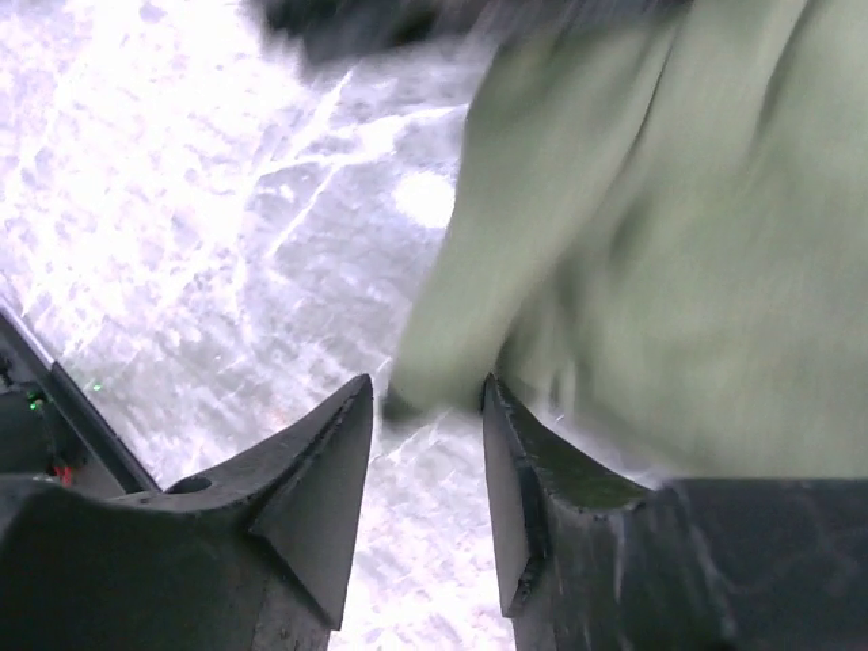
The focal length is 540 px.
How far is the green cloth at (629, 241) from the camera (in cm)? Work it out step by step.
Physical span ≈ 12.5 cm
Edge pixels: (629, 26), (629, 445)
Apparent span = 445 - 26 = 419 px
Depth = focal length × physical span / apparent span = 540 × 12.5 / 419 = 16.1 cm
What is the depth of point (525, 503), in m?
0.069
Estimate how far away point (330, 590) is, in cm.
9.9
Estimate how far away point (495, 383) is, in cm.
13.7
